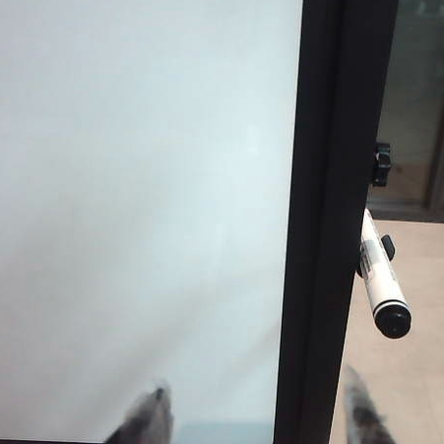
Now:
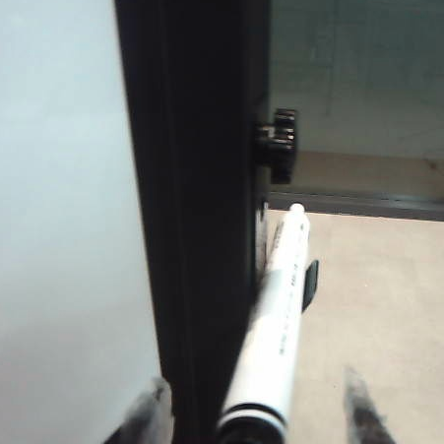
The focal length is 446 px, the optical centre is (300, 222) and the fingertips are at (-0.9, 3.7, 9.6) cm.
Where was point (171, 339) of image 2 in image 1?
[297, 288]
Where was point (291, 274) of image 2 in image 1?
[378, 242]
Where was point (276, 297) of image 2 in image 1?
[378, 254]
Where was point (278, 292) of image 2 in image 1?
[377, 251]
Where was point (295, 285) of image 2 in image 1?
[382, 248]
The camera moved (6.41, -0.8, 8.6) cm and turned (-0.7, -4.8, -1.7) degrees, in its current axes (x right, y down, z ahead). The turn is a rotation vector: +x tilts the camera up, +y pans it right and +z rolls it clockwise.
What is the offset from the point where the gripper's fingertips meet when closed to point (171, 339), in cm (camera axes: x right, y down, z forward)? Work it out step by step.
In image 1: (297, 288)
Lens distortion: small
With the camera's turn undone = (297, 288) rotated by (0.7, 4.8, 1.7) degrees = (333, 283)
Parallax in x = 333 - 171 = 162 px
Pixels from centre = 333 - 300 = 33 px
Depth = (focal length * move right - pixels from centre * move ahead) / parallax = (446 * 6.41 - 33 * 8.6) / 162 = (2858.86 - 283.8) / 162 = 2575.06 / 162 = 15.9 cm
Right of the camera = (x - centre x) * depth / focal length = (171 - 300) * 15.9 / 446 = -4.6 cm
Down from the camera = (y - centre y) * depth / focal length = (339 - 222) * 15.9 / 446 = 4.2 cm
Offset = (right, down, depth) - fingertips = (-4.6, 4.2, 15.9) - (-0.9, 3.7, 9.6) = (-3.7, 0.5, 6.3) cm
Would the fingertips close on that exact spot? no
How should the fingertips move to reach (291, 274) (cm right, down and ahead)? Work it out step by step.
In image 1: (378, 242)
Lens distortion: small
With the camera's turn undone = (378, 242) rotated by (0.7, 4.8, 1.7) degrees = (417, 240)
Parallax in x = 417 - 291 = 126 px
Pixels from centre = 417 - 300 = 117 px
Depth = (focal length * move right - pixels from centre * move ahead) / parallax = (446 * 6.41 - 117 * 8.6) / 126 = (2858.86 - 1006.2) / 126 = 1852.66 / 126 = 14.7 cm
Right of the camera = (x - centre x) * depth / focal length = (291 - 300) * 14.7 / 446 = -0.3 cm
Down from the camera = (y - centre y) * depth / focal length = (274 - 222) * 14.7 / 446 = 1.7 cm
Offset = (right, down, depth) - fingertips = (-0.3, 1.7, 14.7) - (-0.9, 3.7, 9.6) = (0.6, -2.0, 5.1) cm
Would the fingertips close on that exact spot? no
